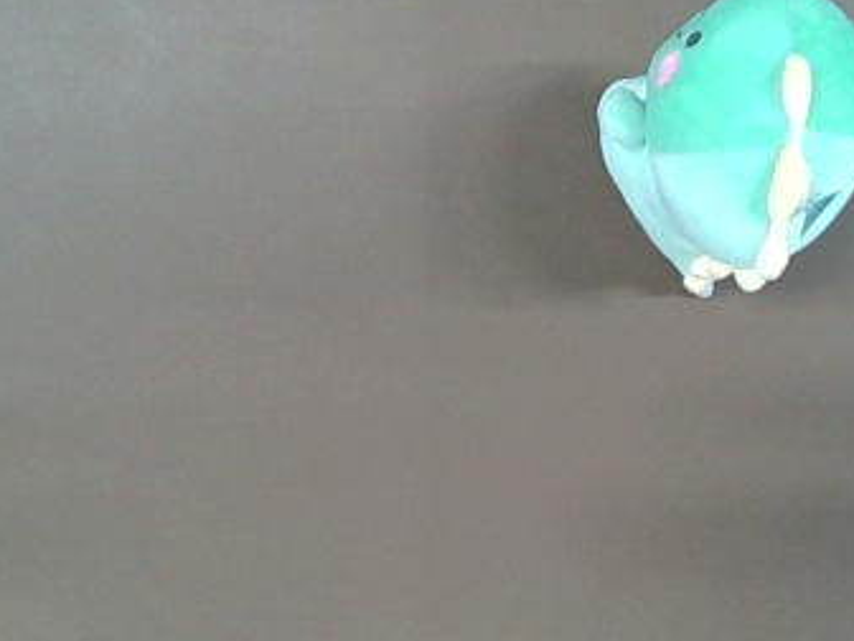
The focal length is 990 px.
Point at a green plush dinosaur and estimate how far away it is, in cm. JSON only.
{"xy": [753, 133], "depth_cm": 41.7}
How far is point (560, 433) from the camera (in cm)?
61.9
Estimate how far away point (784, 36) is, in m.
0.415
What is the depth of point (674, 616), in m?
0.635
